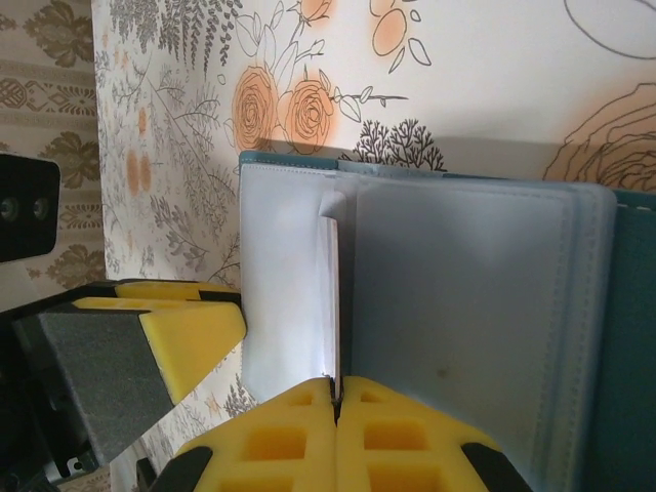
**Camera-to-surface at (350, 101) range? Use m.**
0.126 metres

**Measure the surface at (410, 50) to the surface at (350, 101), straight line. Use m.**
0.026 metres

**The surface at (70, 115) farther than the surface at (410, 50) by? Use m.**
0.369 metres

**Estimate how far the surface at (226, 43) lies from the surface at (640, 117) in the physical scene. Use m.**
0.172 metres

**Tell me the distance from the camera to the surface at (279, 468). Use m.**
0.058 metres

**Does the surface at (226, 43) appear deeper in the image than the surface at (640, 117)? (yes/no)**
yes

